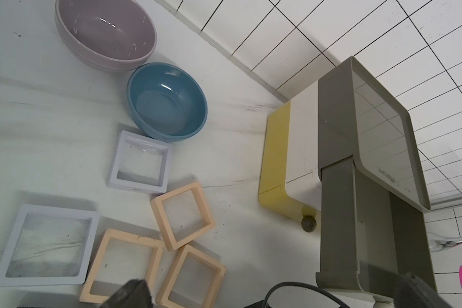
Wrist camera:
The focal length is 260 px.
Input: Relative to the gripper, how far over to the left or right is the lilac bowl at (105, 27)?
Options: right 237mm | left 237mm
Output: left 237mm
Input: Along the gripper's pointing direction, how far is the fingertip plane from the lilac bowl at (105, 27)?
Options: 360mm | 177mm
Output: 360mm
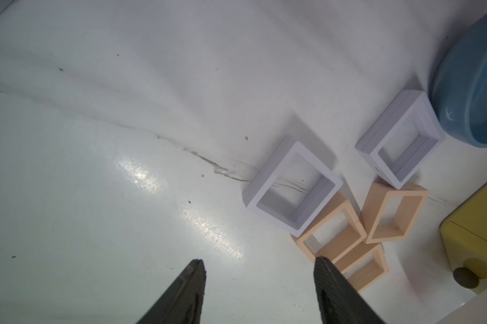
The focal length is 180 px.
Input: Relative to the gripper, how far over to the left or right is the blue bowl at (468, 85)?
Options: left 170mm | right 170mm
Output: right 170mm
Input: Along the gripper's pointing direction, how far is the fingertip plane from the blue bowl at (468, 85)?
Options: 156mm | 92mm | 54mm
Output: 92mm
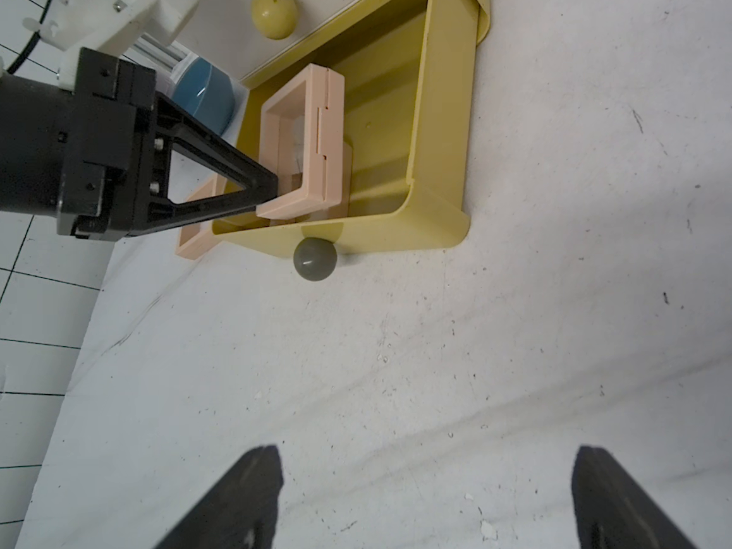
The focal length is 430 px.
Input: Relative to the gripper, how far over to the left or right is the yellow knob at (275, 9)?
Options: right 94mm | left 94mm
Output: left 94mm
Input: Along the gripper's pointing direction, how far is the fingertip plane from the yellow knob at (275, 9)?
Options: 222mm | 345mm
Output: 222mm
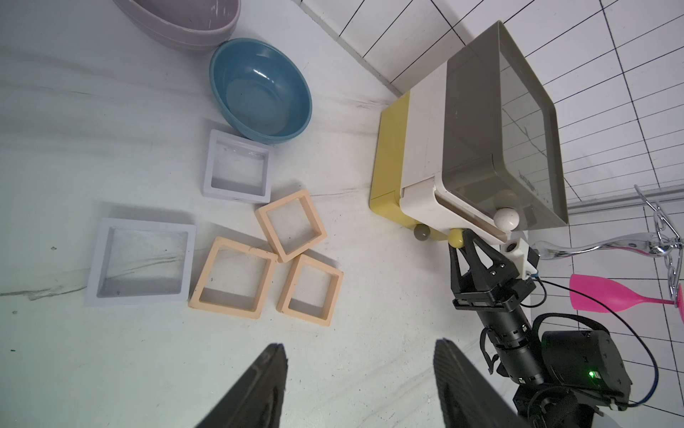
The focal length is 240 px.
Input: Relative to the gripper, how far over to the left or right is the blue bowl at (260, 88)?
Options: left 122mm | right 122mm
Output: left 122mm
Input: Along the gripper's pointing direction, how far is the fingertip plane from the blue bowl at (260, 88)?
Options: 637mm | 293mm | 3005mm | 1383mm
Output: 293mm
